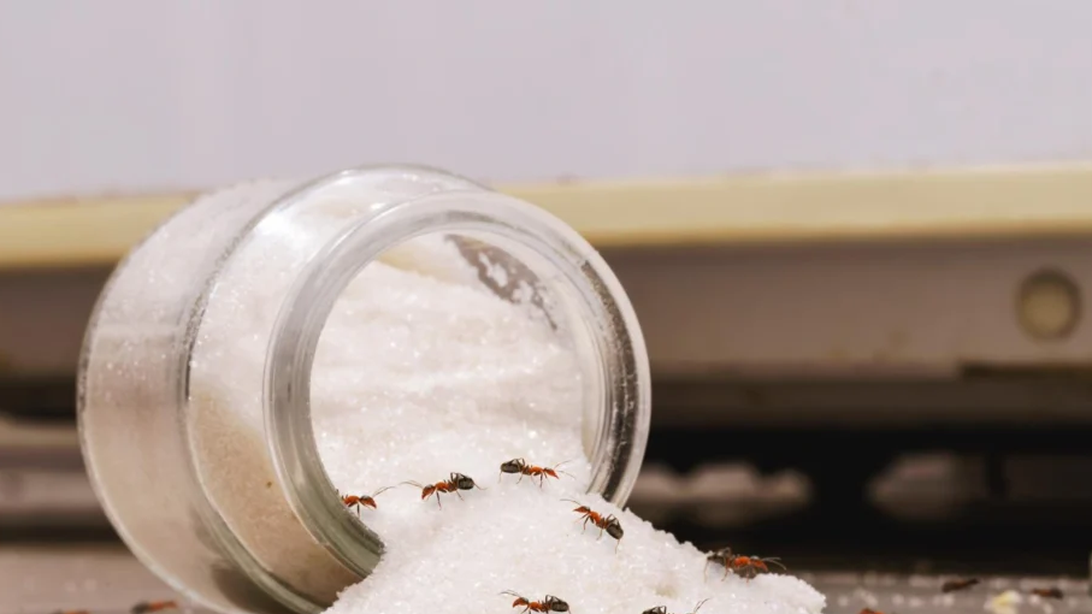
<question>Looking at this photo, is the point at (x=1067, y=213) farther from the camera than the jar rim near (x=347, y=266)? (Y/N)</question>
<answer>Y</answer>
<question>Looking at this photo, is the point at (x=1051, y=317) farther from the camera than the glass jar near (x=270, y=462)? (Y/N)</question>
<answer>Y</answer>
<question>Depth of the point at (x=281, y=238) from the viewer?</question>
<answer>31.9 cm, roughly.</answer>
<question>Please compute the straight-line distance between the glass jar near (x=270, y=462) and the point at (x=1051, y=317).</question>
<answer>Just about 17.5 cm.</answer>
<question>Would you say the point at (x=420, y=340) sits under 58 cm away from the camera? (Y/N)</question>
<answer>Y</answer>
